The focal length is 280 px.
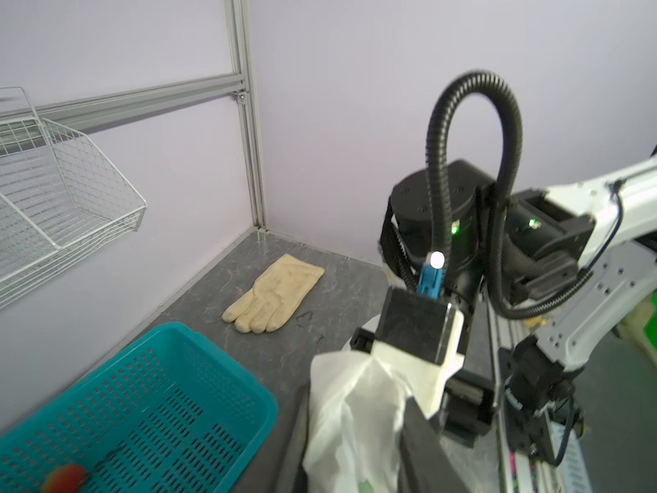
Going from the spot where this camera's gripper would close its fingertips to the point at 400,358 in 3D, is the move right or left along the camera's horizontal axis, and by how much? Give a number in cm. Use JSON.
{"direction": "right", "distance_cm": 2.6}

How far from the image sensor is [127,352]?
0.452m

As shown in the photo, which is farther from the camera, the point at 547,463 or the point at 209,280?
the point at 209,280

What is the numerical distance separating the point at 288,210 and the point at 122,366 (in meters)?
0.565

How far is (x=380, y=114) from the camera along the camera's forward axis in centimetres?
65.3

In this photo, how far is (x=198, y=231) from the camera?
2.405 feet

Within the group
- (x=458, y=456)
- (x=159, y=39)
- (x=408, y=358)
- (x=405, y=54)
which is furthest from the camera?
(x=405, y=54)

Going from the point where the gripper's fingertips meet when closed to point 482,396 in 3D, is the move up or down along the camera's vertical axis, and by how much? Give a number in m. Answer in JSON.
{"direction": "down", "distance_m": 0.037}

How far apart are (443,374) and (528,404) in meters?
0.519

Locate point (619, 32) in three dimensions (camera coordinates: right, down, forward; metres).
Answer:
(0.504, -0.347, 0.441)

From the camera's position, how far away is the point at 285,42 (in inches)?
25.82

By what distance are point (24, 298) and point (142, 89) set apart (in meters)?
0.363

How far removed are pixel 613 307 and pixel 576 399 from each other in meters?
0.286

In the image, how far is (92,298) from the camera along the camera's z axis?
0.536 m

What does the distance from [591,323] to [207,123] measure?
81.7 centimetres

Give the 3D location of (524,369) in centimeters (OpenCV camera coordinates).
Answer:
(33.2, 19.4, 44.9)

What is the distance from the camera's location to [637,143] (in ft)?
1.643

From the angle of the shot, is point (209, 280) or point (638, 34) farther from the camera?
point (209, 280)

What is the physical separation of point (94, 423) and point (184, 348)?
0.459ft

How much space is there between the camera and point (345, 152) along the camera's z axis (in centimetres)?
73.3

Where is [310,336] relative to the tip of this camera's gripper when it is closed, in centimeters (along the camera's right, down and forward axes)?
(-4.1, 13.2, 51.2)

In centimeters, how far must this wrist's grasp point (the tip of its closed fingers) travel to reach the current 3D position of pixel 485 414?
12.7

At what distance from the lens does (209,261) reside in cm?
79.9

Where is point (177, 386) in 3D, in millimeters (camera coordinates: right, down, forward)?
(-268, 233, 518)

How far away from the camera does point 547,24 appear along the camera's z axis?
47.1 cm

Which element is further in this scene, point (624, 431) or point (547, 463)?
point (624, 431)

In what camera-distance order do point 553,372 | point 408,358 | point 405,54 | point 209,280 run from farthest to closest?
point 209,280 → point 405,54 → point 553,372 → point 408,358
